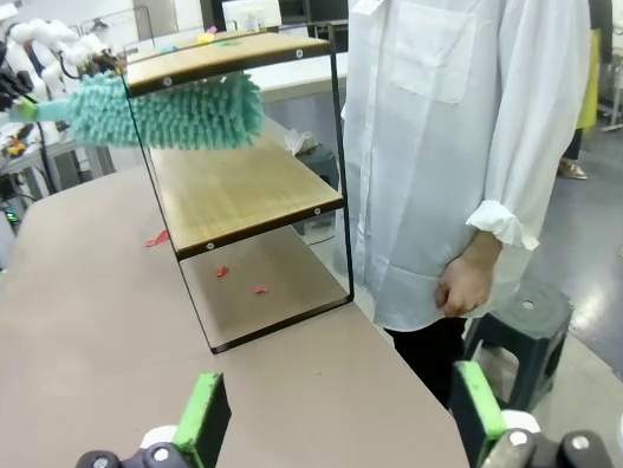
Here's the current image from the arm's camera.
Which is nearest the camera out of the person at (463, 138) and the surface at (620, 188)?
The person at (463, 138)
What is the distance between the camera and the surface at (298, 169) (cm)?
57.5 cm
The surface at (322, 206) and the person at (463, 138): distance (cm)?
23.4 cm
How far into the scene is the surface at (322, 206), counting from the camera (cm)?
48.8 cm
